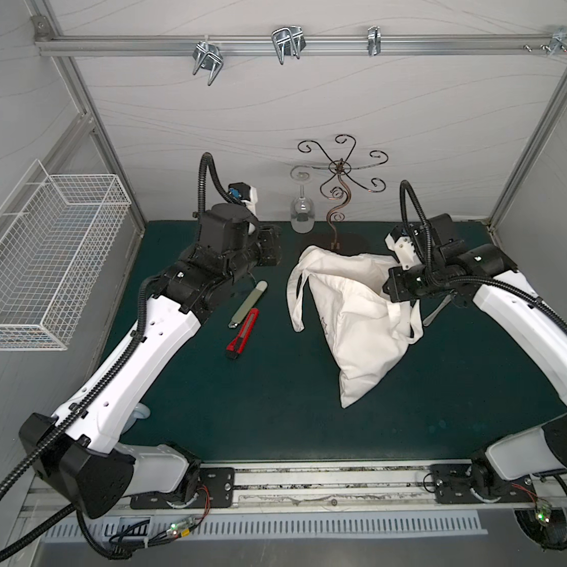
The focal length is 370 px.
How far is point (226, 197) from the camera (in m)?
0.598
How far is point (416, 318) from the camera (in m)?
0.847
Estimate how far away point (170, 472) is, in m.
0.606
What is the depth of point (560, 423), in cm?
45.4
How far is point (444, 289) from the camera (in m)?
0.587
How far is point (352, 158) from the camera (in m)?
0.945
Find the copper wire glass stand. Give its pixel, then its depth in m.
(339, 183), 0.956 m
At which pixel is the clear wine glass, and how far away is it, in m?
(300, 211), 0.967 m
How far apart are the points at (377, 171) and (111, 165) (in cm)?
74.4
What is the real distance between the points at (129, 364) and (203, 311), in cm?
10.4
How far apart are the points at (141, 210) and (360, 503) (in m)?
1.027
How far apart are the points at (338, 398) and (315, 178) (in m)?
0.516
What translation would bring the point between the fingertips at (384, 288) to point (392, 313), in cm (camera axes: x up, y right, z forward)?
-4.2, -0.2, -7.6
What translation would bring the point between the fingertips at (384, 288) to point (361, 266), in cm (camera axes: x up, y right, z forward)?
4.6, -3.8, 7.1
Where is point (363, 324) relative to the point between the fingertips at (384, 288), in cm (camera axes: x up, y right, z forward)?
-8.6, -3.8, 4.5
